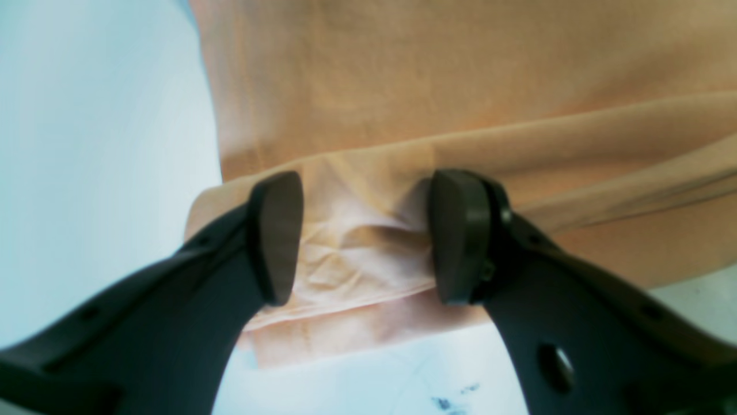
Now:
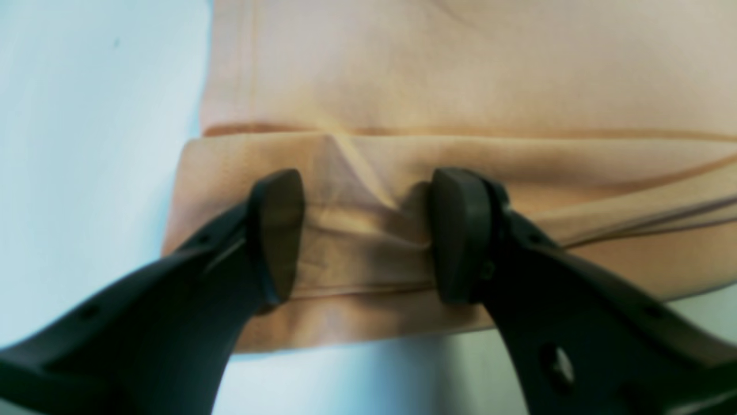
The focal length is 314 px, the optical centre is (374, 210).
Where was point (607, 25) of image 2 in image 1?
out of view
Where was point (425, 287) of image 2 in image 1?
moved
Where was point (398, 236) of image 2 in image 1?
moved
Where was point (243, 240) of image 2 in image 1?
on the gripper
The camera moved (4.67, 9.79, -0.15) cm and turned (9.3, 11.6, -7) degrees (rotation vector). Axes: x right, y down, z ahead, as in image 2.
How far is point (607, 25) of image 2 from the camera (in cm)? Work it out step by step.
Match in image 1: out of view, so can't triangulate
Depth by eye ≈ 12.8 cm
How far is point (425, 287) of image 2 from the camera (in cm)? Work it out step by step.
Match in image 1: it moved, so can't triangulate
Depth by eye ≈ 10.9 cm
